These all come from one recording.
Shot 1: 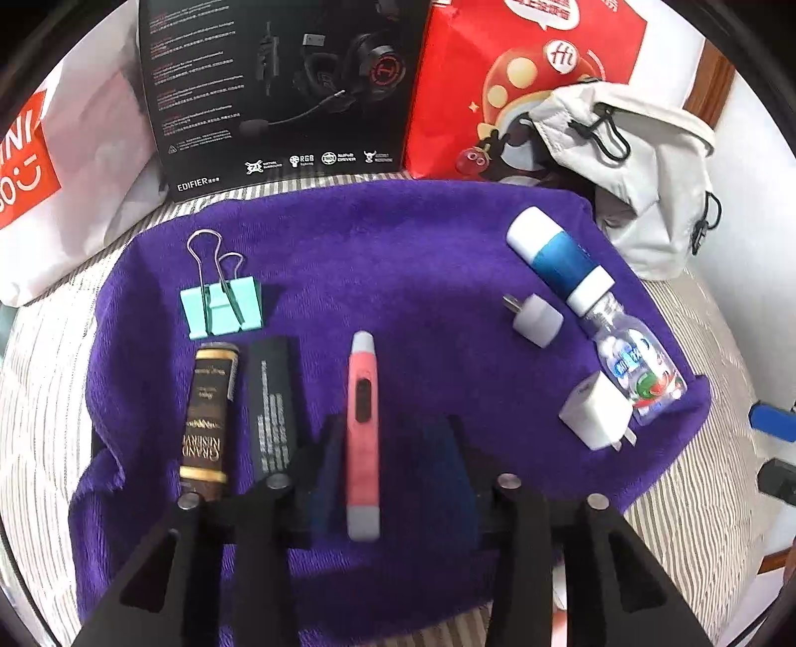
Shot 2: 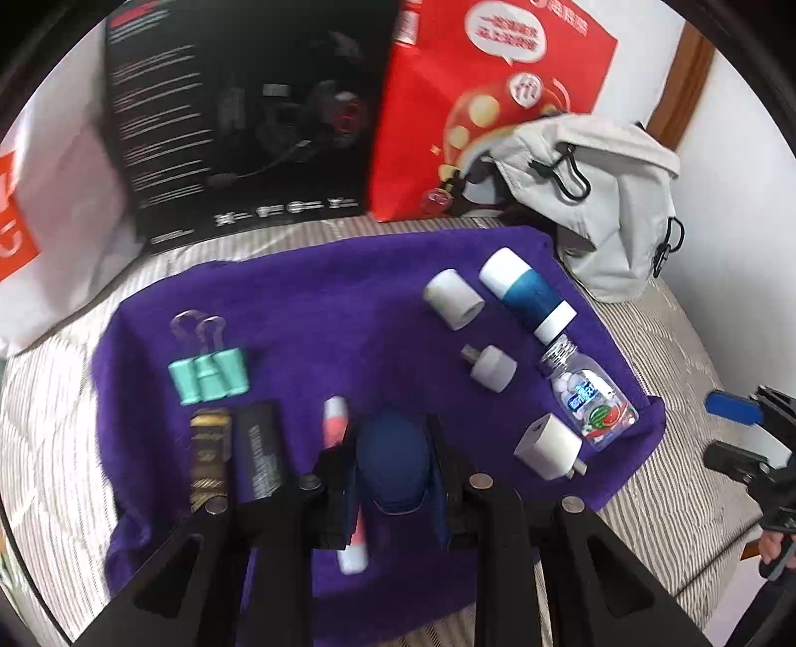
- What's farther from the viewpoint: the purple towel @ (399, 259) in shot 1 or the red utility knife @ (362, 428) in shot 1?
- The purple towel is farther.
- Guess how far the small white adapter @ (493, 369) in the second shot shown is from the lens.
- Depth: 7 in.
